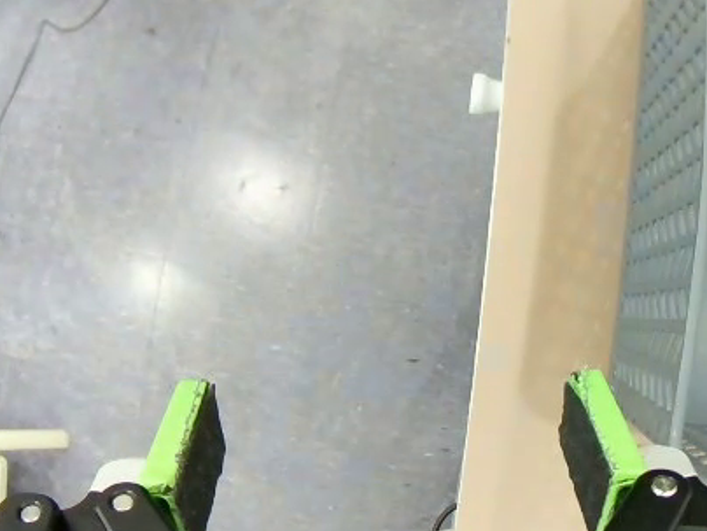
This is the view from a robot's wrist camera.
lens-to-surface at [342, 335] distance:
116.0 cm
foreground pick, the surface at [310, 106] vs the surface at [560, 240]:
the surface at [560, 240]
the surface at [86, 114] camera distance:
127.1 cm
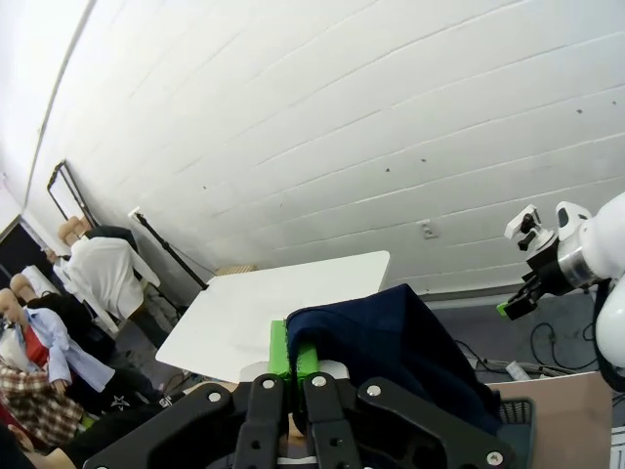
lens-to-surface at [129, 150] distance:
224.5 cm
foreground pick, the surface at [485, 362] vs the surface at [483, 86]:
the surface at [483, 86]
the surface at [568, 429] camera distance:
47.8 cm
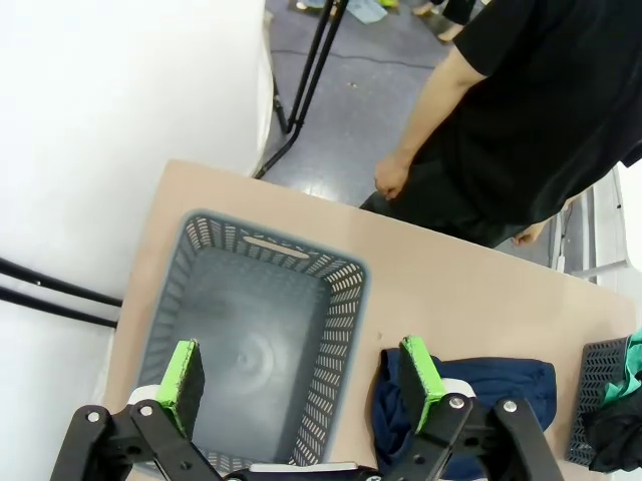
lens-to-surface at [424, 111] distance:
60.8 cm
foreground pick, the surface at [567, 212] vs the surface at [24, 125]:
the surface at [24, 125]
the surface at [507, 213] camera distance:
65.0 cm
